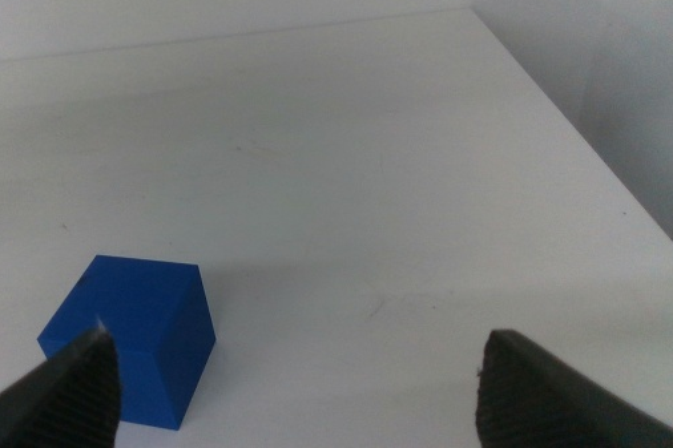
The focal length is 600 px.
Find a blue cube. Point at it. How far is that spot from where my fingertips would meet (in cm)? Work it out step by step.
Where the fingertips would meet: pixel (296, 373), depth: about 11.9 cm
Blue cube: pixel (131, 335), depth: about 22.7 cm
Forward = object depth - fingertip depth = 22.7 - 11.9 = 10.8 cm
Right of the fingertips: about -5.6 cm
Down from the fingertips: about 1.5 cm
Total distance = sqrt(forward^2 + right^2 + down^2) = sqrt(10.8^2 + (-5.6)^2 + 1.5^2) = 12.3 cm
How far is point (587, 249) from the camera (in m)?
0.306
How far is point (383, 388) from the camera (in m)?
0.254
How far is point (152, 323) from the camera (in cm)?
23.1
